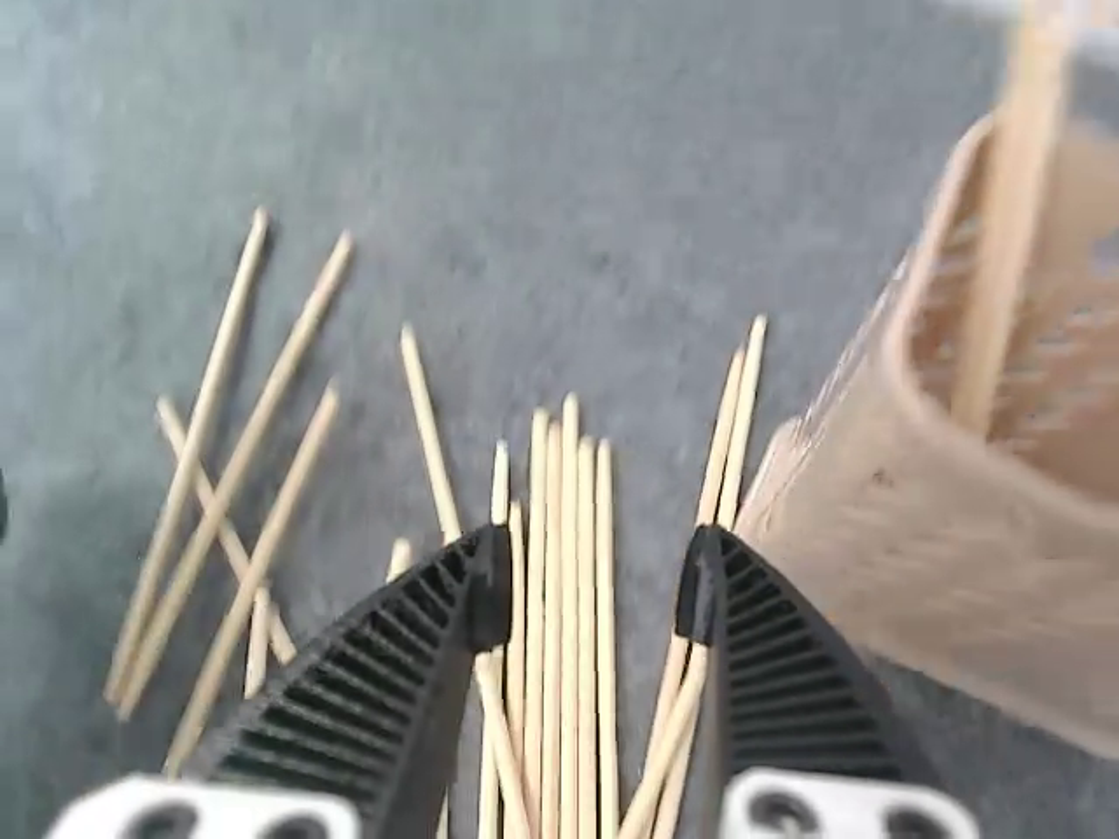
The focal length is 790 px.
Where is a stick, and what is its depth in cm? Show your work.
Location: (203, 411)
Edge pixels: (110, 701), (266, 215)
Size in the image = √((266 − 110)² + (701 − 215)²) = 510 px
Physical size ≈ 19.5 cm
Depth = focal length × physical size / size in the image = 790 × 19.5 / 510 = 30.2 cm
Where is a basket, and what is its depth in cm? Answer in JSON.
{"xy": [957, 551], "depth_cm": 17.5}
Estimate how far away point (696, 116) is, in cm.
36.0
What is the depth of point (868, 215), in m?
0.334
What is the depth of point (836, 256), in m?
0.326
